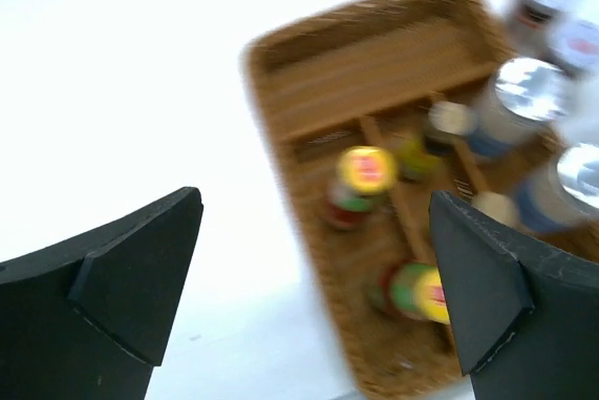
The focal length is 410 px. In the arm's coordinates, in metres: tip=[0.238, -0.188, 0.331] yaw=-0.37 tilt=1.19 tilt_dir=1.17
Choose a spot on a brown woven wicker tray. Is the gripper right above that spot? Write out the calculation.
Brown woven wicker tray: pixel (353, 75)
Going straight down, the gripper lands at: (300, 254)
Error right in the picture ~ 0.059 m
Error up in the picture ~ 0.216 m
Picture right, in the arm's axes = (cos(yaw), sin(yaw)) = (cos(-0.37), sin(-0.37)) = (0.932, -0.362)
Picture up, in the arm's axes = (-sin(yaw), cos(yaw)) = (0.362, 0.932)
Move = error right * picture right + error up * picture up = 0.059 * (0.932, -0.362) + 0.216 * (0.362, 0.932) = (0.133, 0.180) m
New position = tip + move = (0.238, -0.188) + (0.133, 0.180) = (0.371, -0.008) m
Length of the move = sqrt(0.133**2 + 0.180**2) = 0.224 m
Lined up (within 0.02 m)? 0.224 >= 0.02, so no
